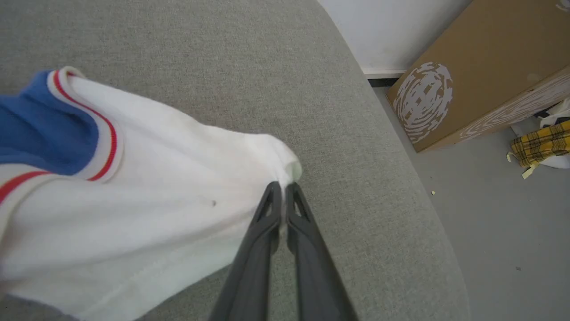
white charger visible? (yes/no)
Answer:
no
